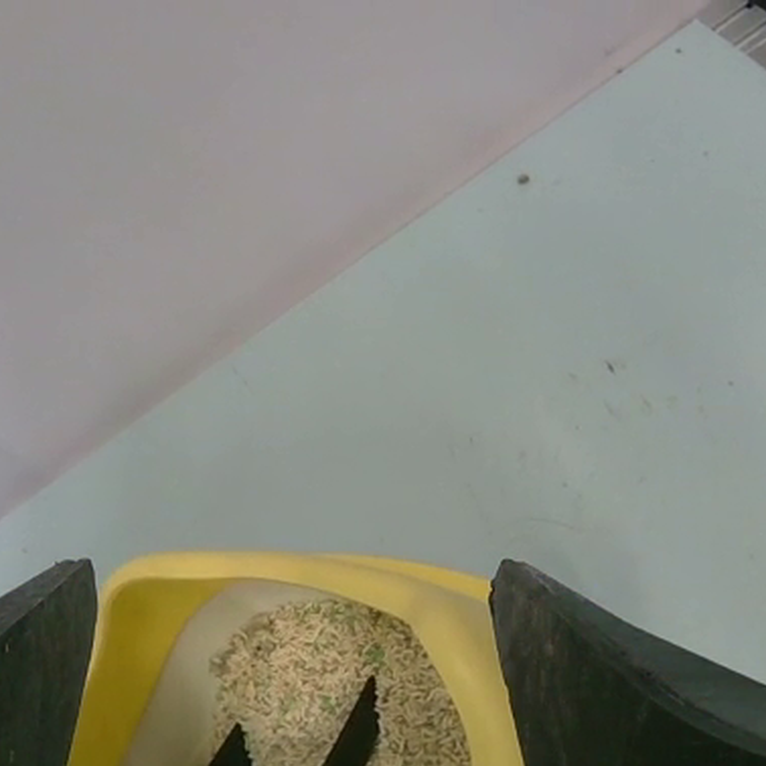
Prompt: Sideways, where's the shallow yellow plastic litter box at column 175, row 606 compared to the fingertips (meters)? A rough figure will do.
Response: 0.06 m left

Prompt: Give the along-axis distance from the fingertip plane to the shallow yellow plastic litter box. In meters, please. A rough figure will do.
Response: ~0.14 m

